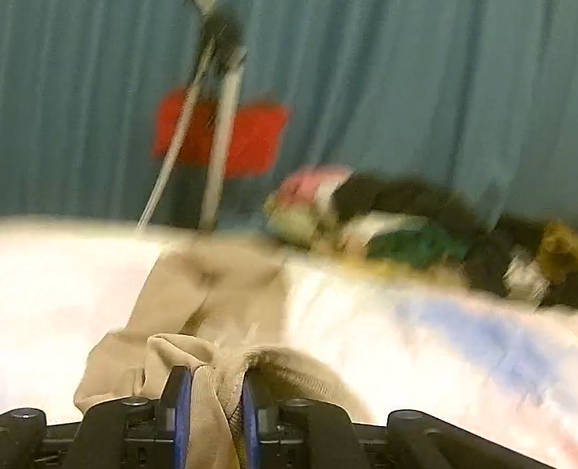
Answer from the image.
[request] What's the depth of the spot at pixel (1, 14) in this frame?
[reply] 1.5 meters
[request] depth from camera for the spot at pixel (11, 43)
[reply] 1.5 meters
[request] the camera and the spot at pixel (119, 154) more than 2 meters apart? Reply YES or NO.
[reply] NO
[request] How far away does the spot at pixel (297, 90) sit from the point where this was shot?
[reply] 1.7 meters
